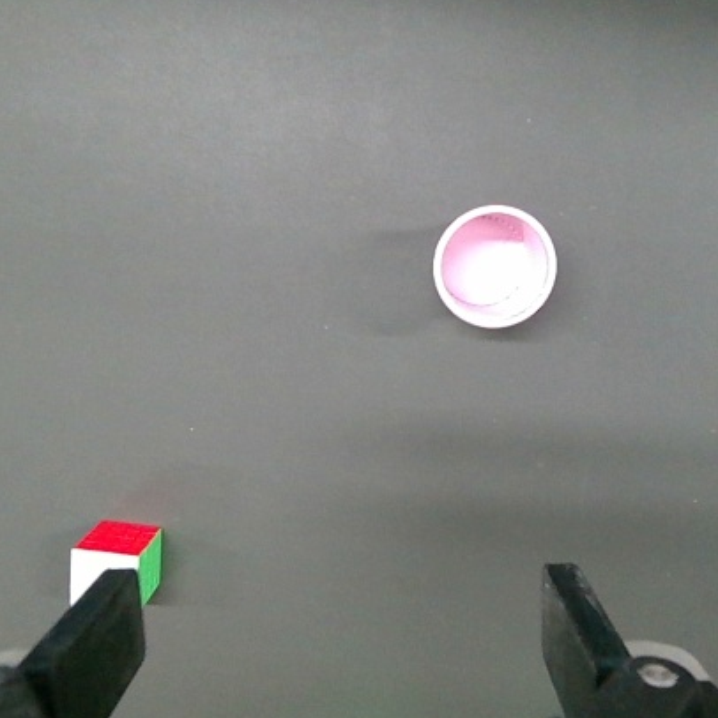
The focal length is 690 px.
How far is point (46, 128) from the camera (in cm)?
58.9
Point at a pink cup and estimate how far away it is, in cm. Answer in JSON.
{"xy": [494, 259], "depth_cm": 59.0}
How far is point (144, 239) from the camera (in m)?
0.603
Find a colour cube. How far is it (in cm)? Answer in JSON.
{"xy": [117, 545], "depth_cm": 61.0}
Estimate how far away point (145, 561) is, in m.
0.612
